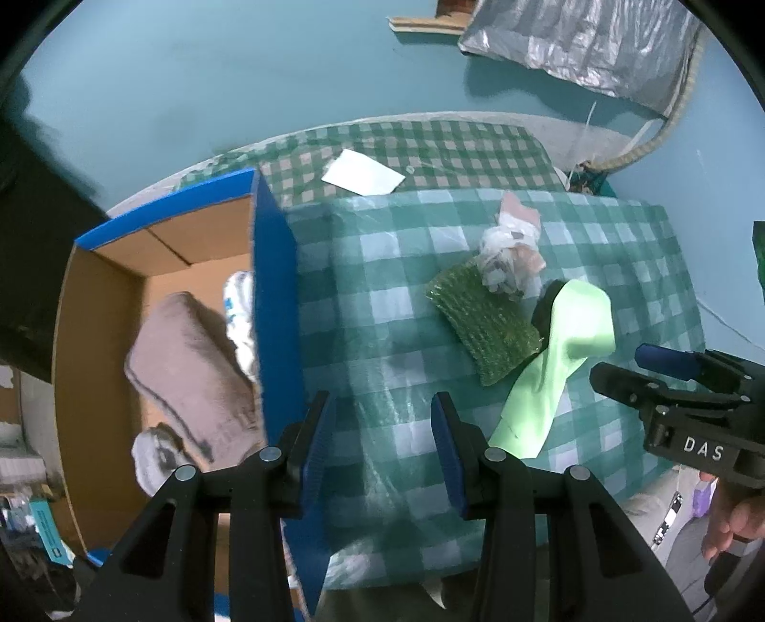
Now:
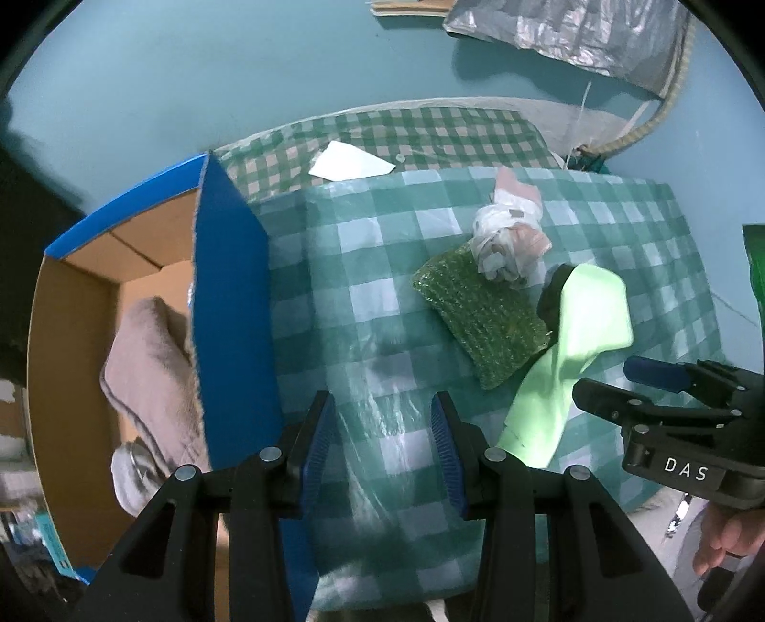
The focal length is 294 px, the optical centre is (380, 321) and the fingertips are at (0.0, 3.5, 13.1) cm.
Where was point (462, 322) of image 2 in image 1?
[467, 327]
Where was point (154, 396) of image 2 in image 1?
[187, 384]
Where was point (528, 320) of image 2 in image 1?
[523, 328]
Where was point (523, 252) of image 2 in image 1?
[521, 269]
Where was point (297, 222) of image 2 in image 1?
[323, 231]
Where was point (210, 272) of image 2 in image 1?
[263, 276]
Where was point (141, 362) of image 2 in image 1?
[173, 351]
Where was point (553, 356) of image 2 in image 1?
[544, 359]
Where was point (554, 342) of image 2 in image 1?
[545, 347]
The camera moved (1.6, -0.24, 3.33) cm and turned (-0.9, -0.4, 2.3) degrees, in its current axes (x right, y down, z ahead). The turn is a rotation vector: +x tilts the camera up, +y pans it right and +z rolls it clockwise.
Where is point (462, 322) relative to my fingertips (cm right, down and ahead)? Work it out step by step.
Same point in image 1: (467, 327)
Lens distortion: small
With the camera's turn undone = (467, 327) rotated by (0.9, 0.4, -2.3) degrees = (469, 319)
Parallax in x = 469 - 462 = 7 px, too small to triangulate
Depth by eye ~ 20.9 cm
Right of the camera = (x - centre x) * depth / focal length = (462 - 380) * 20.9 / 294 = 5.8 cm
Down from the camera = (y - centre y) * depth / focal length = (322 - 321) * 20.9 / 294 = 0.1 cm
Offset = (right, down, depth) - fingertips = (5.8, 0.1, 20.9) - (0.0, 3.5, 13.1) = (5.8, -3.4, 7.8) cm
Between the fingers? no
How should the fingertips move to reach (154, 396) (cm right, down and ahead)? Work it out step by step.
Same point in image 1: (187, 384)
Lens distortion: too large to triangulate
Depth by eye ~ 16.0 cm
Right of the camera ~ -16.3 cm
Down from the camera ~ 5.4 cm
Offset = (right, down, depth) - fingertips = (-16.3, 5.4, 16.0) - (0.0, 3.5, 13.1) = (-16.3, 1.9, 2.9) cm
Between the fingers? no
